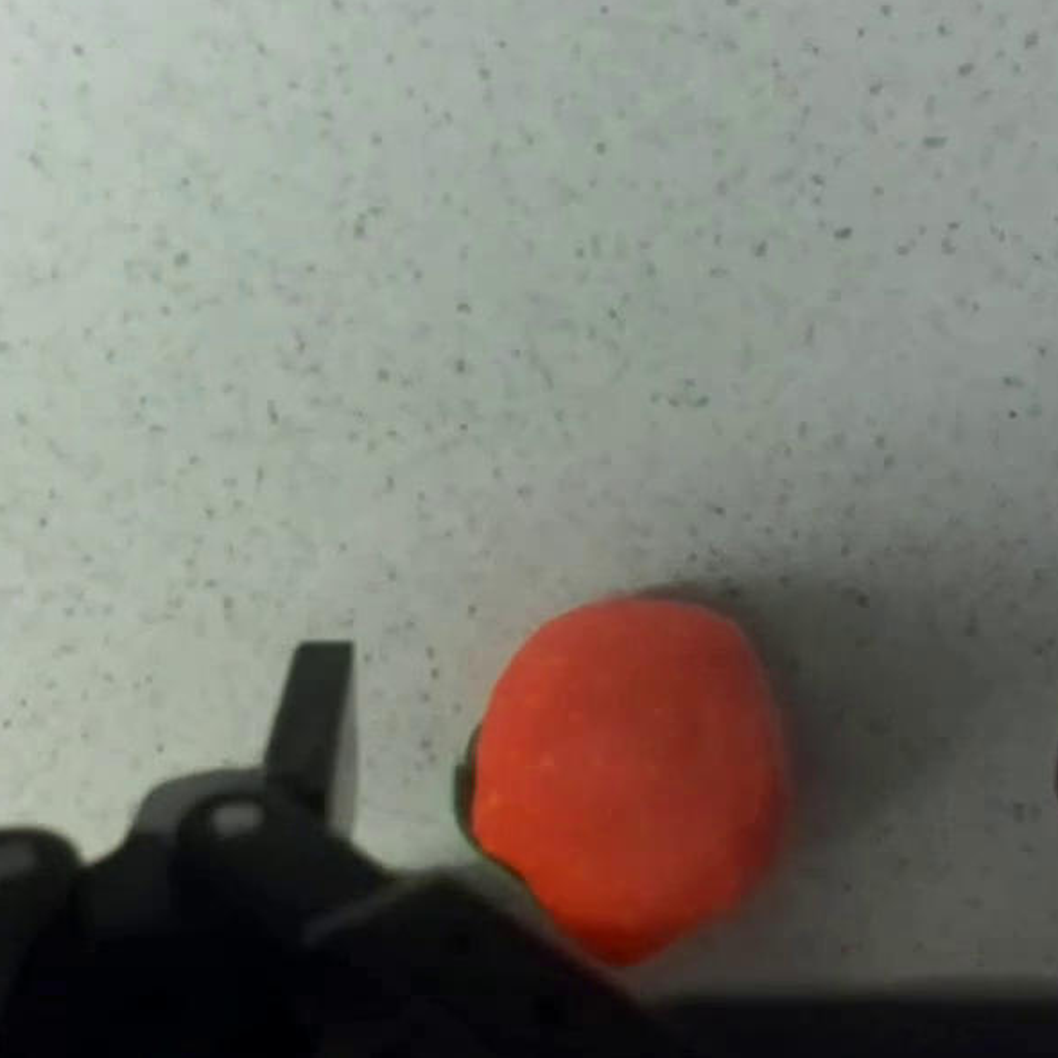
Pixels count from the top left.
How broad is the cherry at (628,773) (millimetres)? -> 53 mm.
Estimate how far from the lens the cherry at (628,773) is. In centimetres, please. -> 20.0 cm.
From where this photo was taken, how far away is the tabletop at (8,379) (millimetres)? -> 239 mm.
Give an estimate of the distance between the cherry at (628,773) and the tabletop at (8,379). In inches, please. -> 5.2 in.
